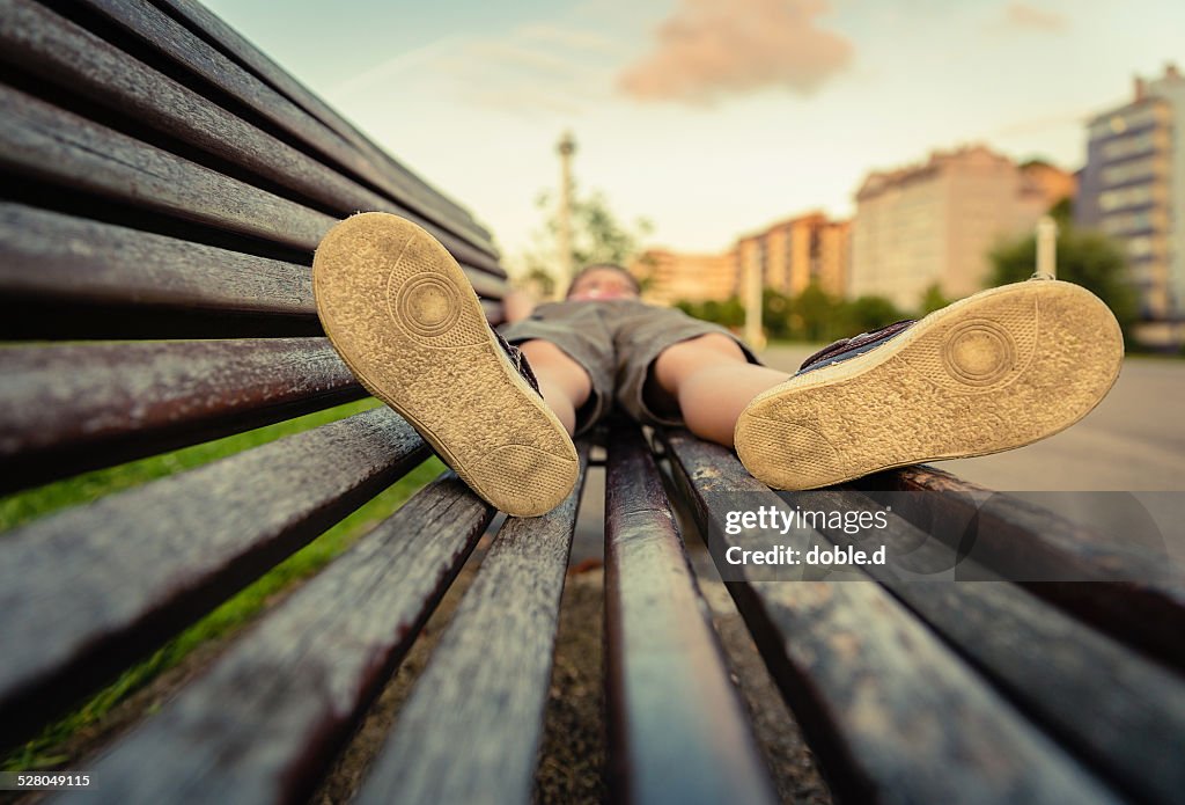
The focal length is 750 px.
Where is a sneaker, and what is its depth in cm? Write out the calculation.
Position in the image: (936, 387)
Endpoints: (737, 451), (1118, 330)
Apparent size = √((1118 - 737)² + (451 - 330)²) = 400 px
Real size ≈ 20.4 cm
Distance from the camera = focal length · real size / apparent size = 750 · 20.4 / 400 = 38.2 cm
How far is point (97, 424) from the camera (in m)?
0.25
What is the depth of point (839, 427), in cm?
39.4
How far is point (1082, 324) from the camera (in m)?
0.36
